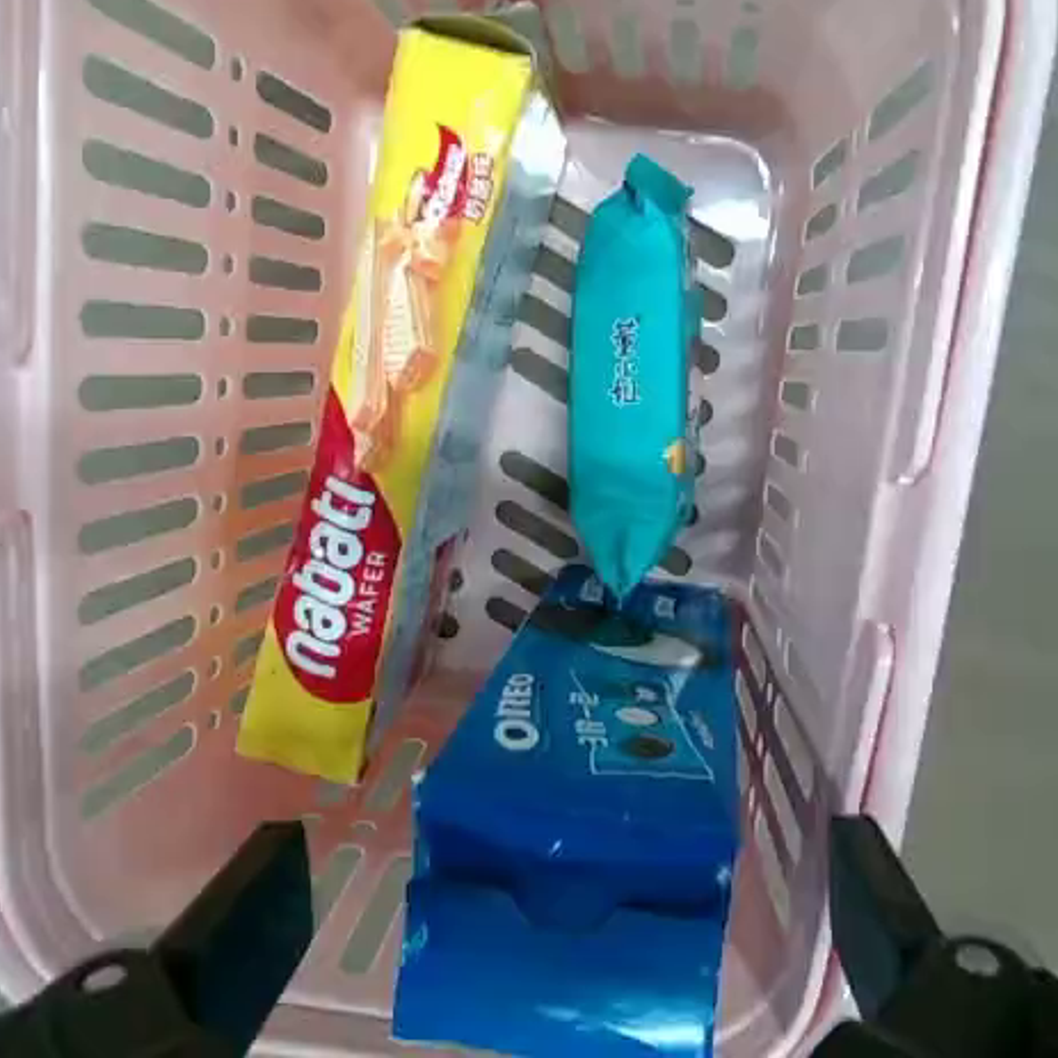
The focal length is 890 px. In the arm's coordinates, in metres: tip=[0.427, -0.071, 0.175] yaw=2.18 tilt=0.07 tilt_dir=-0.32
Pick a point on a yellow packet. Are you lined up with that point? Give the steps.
Yellow packet: at (380, 524)
Where the gripper would land: (575, 823)
Offset right in the image ~ -0.059 m
Offset up in the image ~ 0.040 m
Image right, in the arm's axes = (cos(yaw), sin(yaw)) = (cos(2.18), sin(2.18)) = (-0.572, 0.820)
Image up, in the arm's axes = (-sin(yaw), cos(yaw)) = (-0.820, -0.572)
Move = offset right * image right + offset up * image up = -0.059 * (-0.572, 0.820) + 0.040 * (-0.820, -0.572) = (0.001, -0.071) m
Target = tip + move = (0.427, -0.071) + (0.001, -0.071) = (0.428, -0.142) m
Distance to move = sqrt(0.001**2 + (-0.071)**2) = 0.071 m
Lined up (within 0.02 m)? 0.071 >= 0.02, so no
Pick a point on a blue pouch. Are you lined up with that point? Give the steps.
Blue pouch: at (576, 878)
Where the gripper would land: (575, 823)
Offset right in the image ~ 0.000 m
Offset up in the image ~ -0.010 m
Image right, in the arm's axes = (cos(yaw), sin(yaw)) = (cos(2.18), sin(2.18)) = (-0.572, 0.820)
Image up, in the arm's axes = (-sin(yaw), cos(yaw)) = (-0.820, -0.572)
Move = offset right * image right + offset up * image up = 0.000 * (-0.572, 0.820) + (-0.010) * (-0.820, -0.572) = (0.008, 0.006) m
Target = tip + move = (0.427, -0.071) + (0.008, 0.006) = (0.435, -0.065) m
Distance to move = sqrt(0.008**2 + 0.006**2) = 0.010 m
Lined up (within 0.02 m)? 0.010 < 0.02, so yes
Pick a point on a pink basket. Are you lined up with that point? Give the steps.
Pink basket: at (26, 421)
Where the gripper would land: (575, 823)
Offset right in the image ~ -0.116 m
Offset up in the image ~ 0.069 m
Image right, in the arm's axes = (cos(yaw), sin(yaw)) = (cos(2.18), sin(2.18)) = (-0.572, 0.820)
Image up, in the arm's axes = (-sin(yaw), cos(yaw)) = (-0.820, -0.572)
Move = offset right * image right + offset up * image up = -0.116 * (-0.572, 0.820) + 0.069 * (-0.820, -0.572) = (0.010, -0.135) m
Target = tip + move = (0.427, -0.071) + (0.010, -0.135) = (0.437, -0.206) m
Distance to move = sqrt(0.010**2 + (-0.135)**2) = 0.135 m
Lined up (within 0.02 m)? 0.135 >= 0.02, so no
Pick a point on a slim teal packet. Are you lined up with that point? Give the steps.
Slim teal packet: at (638, 407)
Where the gripper would land: (575, 823)
Offset right in the image ~ 0.005 m
Offset up in the image ~ 0.067 m
Image right, in the arm's axes = (cos(yaw), sin(yaw)) = (cos(2.18), sin(2.18)) = (-0.572, 0.820)
Image up, in the arm's axes = (-sin(yaw), cos(yaw)) = (-0.820, -0.572)
Move = offset right * image right + offset up * image up = 0.005 * (-0.572, 0.820) + 0.067 * (-0.820, -0.572) = (-0.058, -0.034) m
Target = tip + move = (0.427, -0.071) + (-0.058, -0.034) = (0.369, -0.105) m
Distance to move = sqrt((-0.058)**2 + (-0.034)**2) = 0.067 m
Lined up (within 0.02 m)? 0.067 >= 0.02, so no
